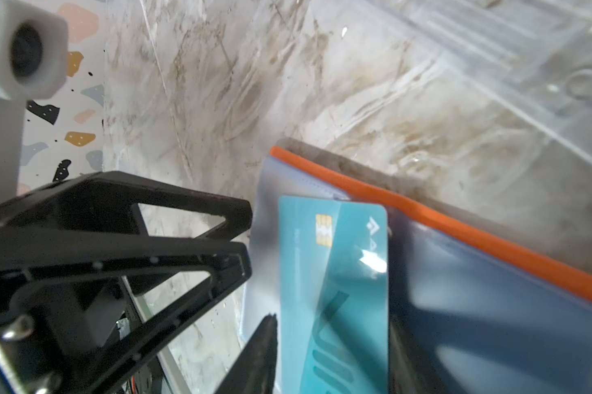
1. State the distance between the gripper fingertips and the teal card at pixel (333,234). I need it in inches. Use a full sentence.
Measured at the fingertips, my distance to the teal card at pixel (333,234) is 1.2 inches.
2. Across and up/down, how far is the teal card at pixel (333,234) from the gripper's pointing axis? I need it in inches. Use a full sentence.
Move the gripper 0.1 inches to the right and 1.0 inches up.
